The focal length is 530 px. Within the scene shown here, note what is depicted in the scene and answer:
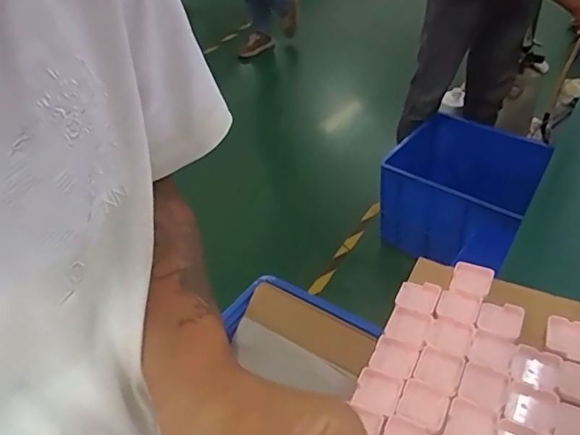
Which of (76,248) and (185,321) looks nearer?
(76,248)

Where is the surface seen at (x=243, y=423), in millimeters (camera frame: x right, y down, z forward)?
(-21, 92, 239)

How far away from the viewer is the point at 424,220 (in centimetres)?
182.0

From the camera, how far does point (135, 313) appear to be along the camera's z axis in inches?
13.72

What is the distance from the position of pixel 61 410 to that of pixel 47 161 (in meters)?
0.135

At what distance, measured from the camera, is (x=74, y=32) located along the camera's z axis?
261mm

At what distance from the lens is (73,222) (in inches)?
10.75

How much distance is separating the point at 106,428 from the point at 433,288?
0.632m

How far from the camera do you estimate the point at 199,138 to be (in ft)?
1.366

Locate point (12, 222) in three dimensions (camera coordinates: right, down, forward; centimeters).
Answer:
(-12.3, 0.2, 24.0)

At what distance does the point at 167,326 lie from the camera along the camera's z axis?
33.0 centimetres

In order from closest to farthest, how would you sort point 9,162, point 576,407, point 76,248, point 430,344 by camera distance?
point 9,162 < point 76,248 < point 576,407 < point 430,344

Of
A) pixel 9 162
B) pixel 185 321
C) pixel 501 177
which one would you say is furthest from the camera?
pixel 501 177

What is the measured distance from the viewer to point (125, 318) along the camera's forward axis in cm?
34.5

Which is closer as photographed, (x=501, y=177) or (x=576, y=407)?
(x=576, y=407)

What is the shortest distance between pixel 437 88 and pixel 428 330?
1.337 metres

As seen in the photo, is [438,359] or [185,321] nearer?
[185,321]

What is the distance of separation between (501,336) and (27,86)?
0.721m

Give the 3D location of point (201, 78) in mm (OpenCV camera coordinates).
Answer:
(-66, -103, 397)

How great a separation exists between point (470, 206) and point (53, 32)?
1588 millimetres

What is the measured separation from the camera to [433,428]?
68.0 centimetres

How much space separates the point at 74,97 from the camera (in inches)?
10.25

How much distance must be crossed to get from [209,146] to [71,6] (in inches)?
6.98
